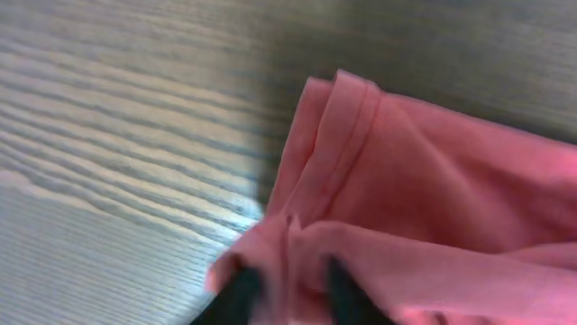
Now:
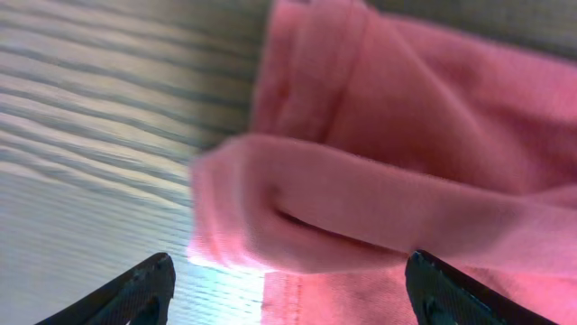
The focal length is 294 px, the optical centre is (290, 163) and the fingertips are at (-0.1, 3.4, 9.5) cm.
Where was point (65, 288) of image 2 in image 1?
[102, 308]
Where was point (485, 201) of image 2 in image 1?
[480, 261]
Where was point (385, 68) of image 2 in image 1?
[392, 140]
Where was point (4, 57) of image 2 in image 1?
[78, 111]
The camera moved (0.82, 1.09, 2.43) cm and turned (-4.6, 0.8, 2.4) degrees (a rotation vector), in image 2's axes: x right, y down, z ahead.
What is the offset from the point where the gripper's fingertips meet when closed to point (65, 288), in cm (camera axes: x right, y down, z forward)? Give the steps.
In image 1: (102, 308)
Lens distortion: small
Without the rotation = (102, 308) rotated by (4.6, -0.8, -2.4) degrees = (109, 288)
Disparity in x = 109 − 65 = 44 px
Pixels from centre = 109 − 290 = -181 px
Depth = (focal length × move right − pixels from centre × move ahead) ÷ disparity = (294 × 0.82 − (-181) × 2.43) ÷ 44 = (241.08 − (-439.83)) ÷ 44 = 680.91 ÷ 44 = 15.5 cm
Right of the camera ≈ -12.1 cm
Down from the camera ≈ 6.7 cm
From the fingertips = (right, down, depth) − fingertips = (-12.1, 6.7, 15.5) − (-0.1, 3.4, 9.5) = (-12.0, 3.3, 6.0) cm
Between the fingers? no
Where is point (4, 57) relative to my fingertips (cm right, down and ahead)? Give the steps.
In image 1: (78, 111)
Lens distortion: small
Without the rotation = (78, 111) rotated by (4.6, -0.8, -2.4) degrees = (66, 95)
Disparity in x = 66 − 4 = 62 px
Pixels from centre = 66 − 290 = -224 px
Depth = (focal length × move right − pixels from centre × move ahead) ÷ disparity = (294 × 0.82 − (-224) × 2.43) ÷ 62 = (241.08 − (-544.32)) ÷ 62 = 785.4 ÷ 62 = 12.7 cm
Right of the camera = (x − centre x) × depth ÷ focal length = (4 − 290) × 12.7 ÷ 294 = -12.4 cm
Down from the camera = (y − centre y) × depth ÷ focal length = (57 − 163) × 12.7 ÷ 294 = -4.6 cm
From the fingertips = (right, down, depth) − fingertips = (-12.4, -4.6, 12.7) − (-0.1, 3.4, 9.5) = (-12.3, -8.0, 3.2) cm
Between the fingers? no
